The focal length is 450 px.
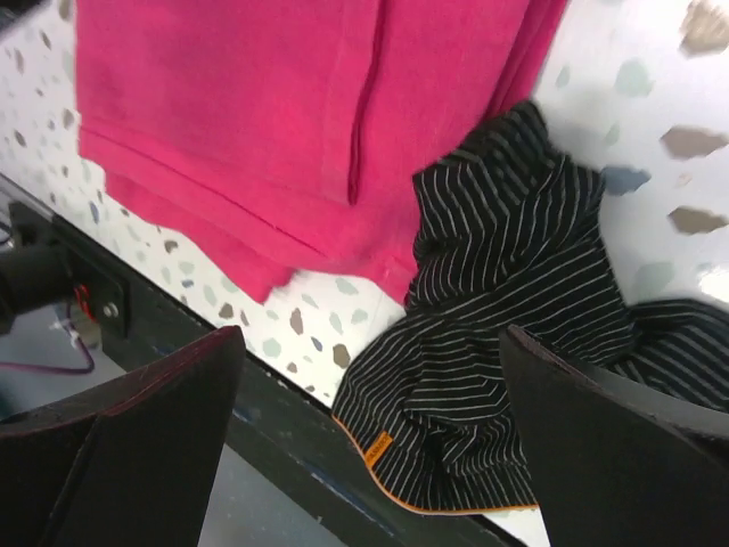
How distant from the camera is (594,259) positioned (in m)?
0.176

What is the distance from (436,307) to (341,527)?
0.245m

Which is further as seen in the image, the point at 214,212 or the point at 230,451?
the point at 230,451

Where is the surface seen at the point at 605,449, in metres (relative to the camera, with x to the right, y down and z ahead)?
(0.043, 0.031, 0.082)

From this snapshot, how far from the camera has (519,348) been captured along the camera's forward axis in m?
0.131

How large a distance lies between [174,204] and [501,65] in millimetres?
227

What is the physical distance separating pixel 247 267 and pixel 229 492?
0.278 meters

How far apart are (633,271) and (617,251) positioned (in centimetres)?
1.1

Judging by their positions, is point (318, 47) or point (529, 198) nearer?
point (529, 198)

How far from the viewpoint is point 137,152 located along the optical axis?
0.992ft

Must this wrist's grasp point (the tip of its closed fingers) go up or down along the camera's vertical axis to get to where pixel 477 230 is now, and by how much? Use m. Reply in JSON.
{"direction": "up", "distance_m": 0.038}

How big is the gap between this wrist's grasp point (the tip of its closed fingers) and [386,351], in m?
0.119

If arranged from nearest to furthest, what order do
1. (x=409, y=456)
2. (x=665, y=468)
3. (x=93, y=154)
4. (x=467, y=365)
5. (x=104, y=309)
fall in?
(x=665, y=468)
(x=467, y=365)
(x=409, y=456)
(x=93, y=154)
(x=104, y=309)

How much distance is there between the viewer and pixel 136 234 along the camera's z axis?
0.387m

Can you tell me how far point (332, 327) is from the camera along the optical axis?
0.300 metres

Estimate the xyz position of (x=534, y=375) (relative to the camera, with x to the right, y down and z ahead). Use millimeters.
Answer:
(43, 25, 119)

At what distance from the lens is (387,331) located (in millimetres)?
264

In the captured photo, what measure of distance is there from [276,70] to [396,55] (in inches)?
2.72

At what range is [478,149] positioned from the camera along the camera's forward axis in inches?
6.72

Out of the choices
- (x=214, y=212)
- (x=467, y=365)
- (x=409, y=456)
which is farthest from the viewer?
(x=214, y=212)

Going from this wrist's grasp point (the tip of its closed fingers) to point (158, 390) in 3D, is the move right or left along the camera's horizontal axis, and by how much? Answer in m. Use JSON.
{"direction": "left", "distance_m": 0.043}

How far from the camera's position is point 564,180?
16.7cm

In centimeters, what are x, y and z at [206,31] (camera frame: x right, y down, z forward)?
(-9.0, -13.5, 24.0)

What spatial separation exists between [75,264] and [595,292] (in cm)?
46.2

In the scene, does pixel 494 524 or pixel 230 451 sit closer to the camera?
pixel 494 524

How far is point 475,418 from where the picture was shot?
217mm

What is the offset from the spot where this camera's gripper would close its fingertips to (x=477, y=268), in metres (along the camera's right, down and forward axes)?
(0.045, -0.023, 0.037)
